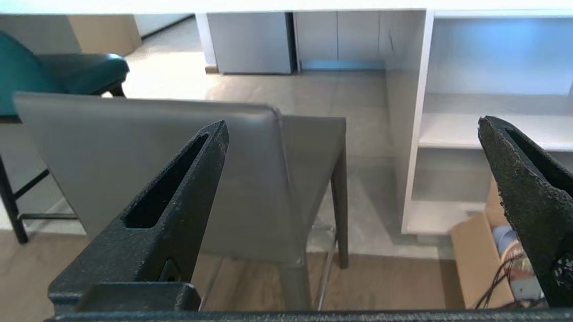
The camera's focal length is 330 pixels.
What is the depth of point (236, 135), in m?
0.374
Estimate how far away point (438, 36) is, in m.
1.049
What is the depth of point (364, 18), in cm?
236.5
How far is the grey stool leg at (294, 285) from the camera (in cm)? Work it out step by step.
Actual size ≈ 4.3 cm
Opposite edges: (281, 287), (309, 283)
Size in the image = √((309 - 281)² + (287 - 283)²) = 28 px
Depth = focal length · actual size / size in the image = 330 · 4.3 / 28 = 50.7 cm
